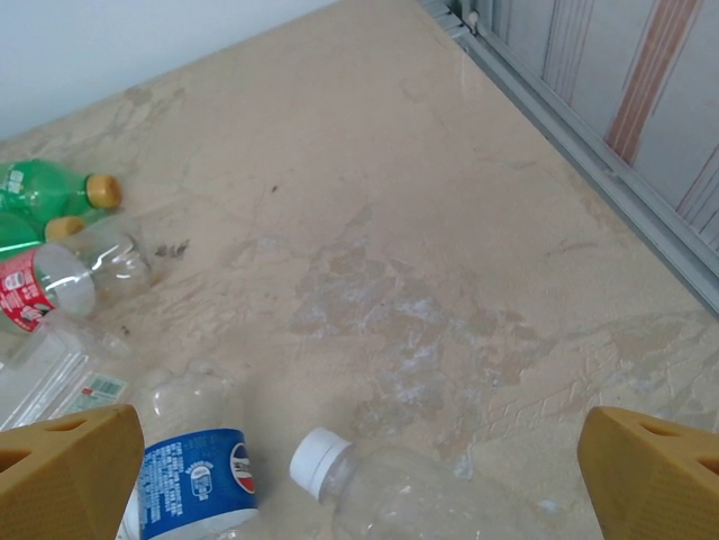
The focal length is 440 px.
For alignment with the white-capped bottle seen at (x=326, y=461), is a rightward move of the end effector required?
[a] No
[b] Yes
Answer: a
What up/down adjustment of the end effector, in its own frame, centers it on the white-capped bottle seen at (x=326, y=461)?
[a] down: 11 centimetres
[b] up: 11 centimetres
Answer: a
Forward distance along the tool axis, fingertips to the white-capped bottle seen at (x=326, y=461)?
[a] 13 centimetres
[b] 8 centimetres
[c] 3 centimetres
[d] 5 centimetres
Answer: b
